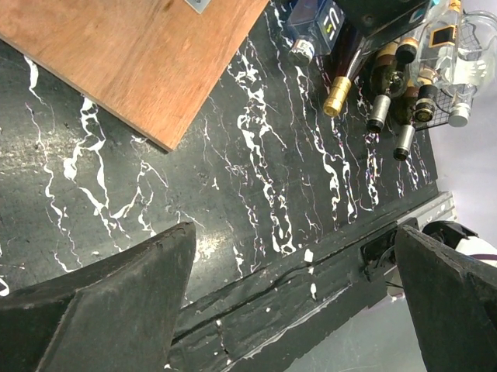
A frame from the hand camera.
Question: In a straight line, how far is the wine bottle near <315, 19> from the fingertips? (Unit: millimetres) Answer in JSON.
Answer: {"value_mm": 410}

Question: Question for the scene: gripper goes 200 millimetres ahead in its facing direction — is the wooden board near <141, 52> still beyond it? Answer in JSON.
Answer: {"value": true}

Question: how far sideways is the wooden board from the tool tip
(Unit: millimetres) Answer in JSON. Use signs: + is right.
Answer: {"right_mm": -174}

